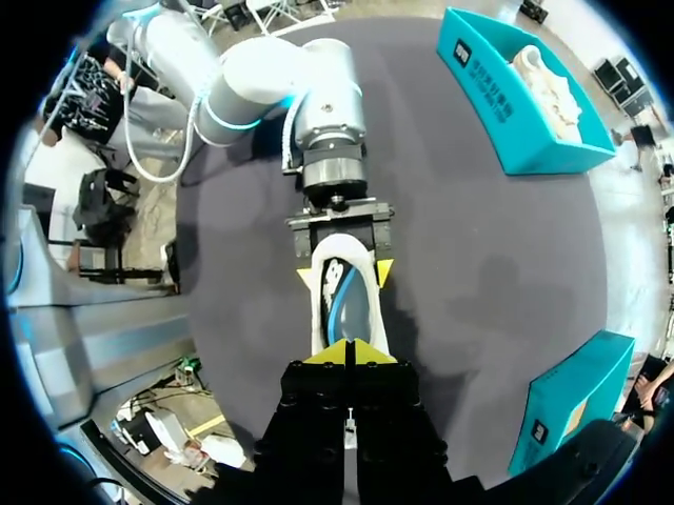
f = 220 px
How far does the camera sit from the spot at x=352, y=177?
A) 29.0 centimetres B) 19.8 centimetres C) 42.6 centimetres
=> B) 19.8 centimetres
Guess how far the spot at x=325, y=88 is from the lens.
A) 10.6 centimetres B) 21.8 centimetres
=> B) 21.8 centimetres
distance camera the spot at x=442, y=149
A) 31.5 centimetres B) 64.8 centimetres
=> A) 31.5 centimetres
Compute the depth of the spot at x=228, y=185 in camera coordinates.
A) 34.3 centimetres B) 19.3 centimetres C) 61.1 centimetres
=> A) 34.3 centimetres
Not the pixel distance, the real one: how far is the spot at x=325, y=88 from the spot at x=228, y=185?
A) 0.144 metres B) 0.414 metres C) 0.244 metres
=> C) 0.244 metres
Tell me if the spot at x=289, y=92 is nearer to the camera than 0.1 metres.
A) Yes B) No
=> B) No
